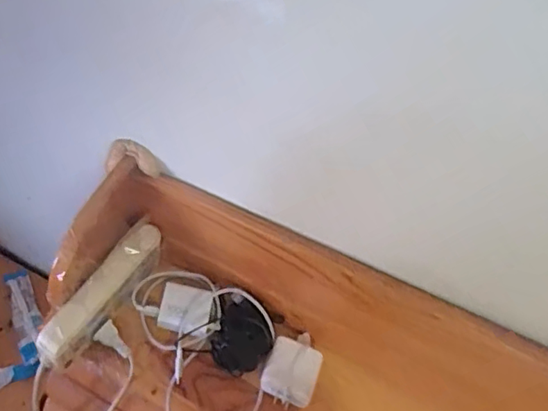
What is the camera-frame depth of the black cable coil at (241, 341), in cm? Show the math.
Edges: (240, 297), (240, 375)
Physical span parallel to the image plane: about 8.8 cm
Span in pixels = 375 - 297 = 78 px
Focal length: about 530 px
Depth = focal length * physical span / span in pixels = 530 * 8.8 / 78 = 59.8 cm
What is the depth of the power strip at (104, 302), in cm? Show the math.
Edges: (159, 230), (42, 361)
Physical span parallel to the image plane: about 18.6 cm
Span in pixels = sqrt((159 - 42)^2 + (361 - 230)^2) = 176 px
Depth = focal length * physical span / span in pixels = 530 * 18.6 / 176 = 56.0 cm
